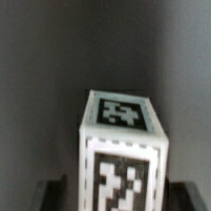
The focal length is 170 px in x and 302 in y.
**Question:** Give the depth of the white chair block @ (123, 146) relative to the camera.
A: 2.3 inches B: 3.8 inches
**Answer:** A: 2.3 inches

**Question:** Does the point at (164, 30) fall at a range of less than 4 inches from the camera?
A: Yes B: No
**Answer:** A: Yes

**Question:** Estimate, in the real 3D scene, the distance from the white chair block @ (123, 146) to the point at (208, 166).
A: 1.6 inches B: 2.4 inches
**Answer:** B: 2.4 inches

